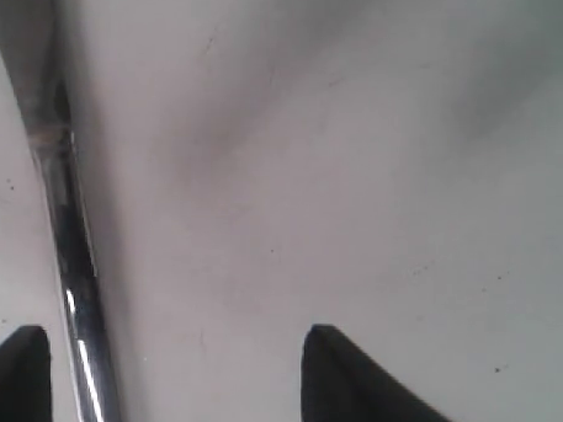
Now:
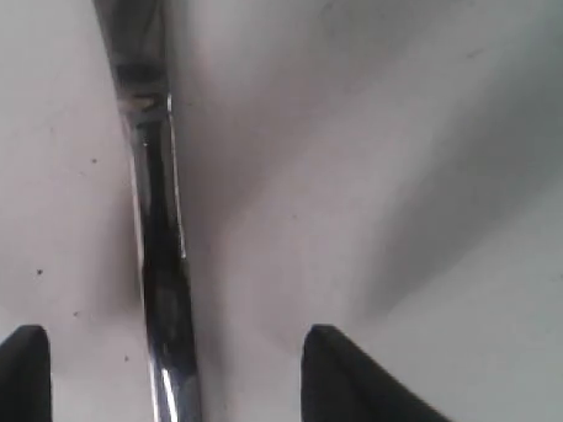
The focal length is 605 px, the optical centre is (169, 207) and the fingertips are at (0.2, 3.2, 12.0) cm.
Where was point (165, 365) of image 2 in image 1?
[85, 362]
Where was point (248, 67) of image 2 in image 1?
[141, 103]
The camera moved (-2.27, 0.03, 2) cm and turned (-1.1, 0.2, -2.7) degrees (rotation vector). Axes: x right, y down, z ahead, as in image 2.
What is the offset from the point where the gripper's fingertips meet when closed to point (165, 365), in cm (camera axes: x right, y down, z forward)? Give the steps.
In image 1: (85, 362)
Lens distortion: small
Without the rotation = (85, 362) rotated by (1.1, -0.2, 2.7) degrees = (76, 346)
Parallax in x = 76 - 165 = -89 px
Pixels from centre = 76 - 169 = -93 px
Depth = (focal length × move right - pixels from centre × move ahead) / parallax = (605 × (-2.27) - (-93) × 2) / (-89) = (-1373.35 - (-186)) / (-89) = -1187.35 / (-89) = 13.3 cm
Right of the camera = (x - centre x) × depth / focal length = (165 - 169) × 13.3 / 605 = -0.1 cm
Down from the camera = (y - centre y) × depth / focal length = (365 - 207) × 13.3 / 605 = 3.5 cm
From the fingertips = (right, down, depth) - fingertips = (-0.1, 3.5, 13.3) - (0.2, 3.2, 12.0) = (-0.3, 0.3, 1.3) cm
Between the fingers? maybe
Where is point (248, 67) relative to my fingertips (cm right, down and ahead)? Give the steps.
In image 1: (141, 103)
Lens distortion: small
Without the rotation = (141, 103) rotated by (1.1, -0.2, 2.7) degrees = (144, 90)
Parallax in x = 144 - 248 = -104 px
Pixels from centre = 144 - 169 = -25 px
Depth = (focal length × move right - pixels from centre × move ahead) / parallax = (605 × (-2.27) - (-25) × 2) / (-104) = (-1373.35 - (-50)) / (-104) = -1323.35 / (-104) = 12.7 cm
Right of the camera = (x - centre x) × depth / focal length = (248 - 169) × 12.7 / 605 = 1.7 cm
Down from the camera = (y - centre y) × depth / focal length = (67 - 207) × 12.7 / 605 = -2.9 cm
From the fingertips = (right, down, depth) - fingertips = (1.7, -2.9, 12.7) - (0.2, 3.2, 12.0) = (1.5, -6.1, 0.7) cm
Between the fingers? no
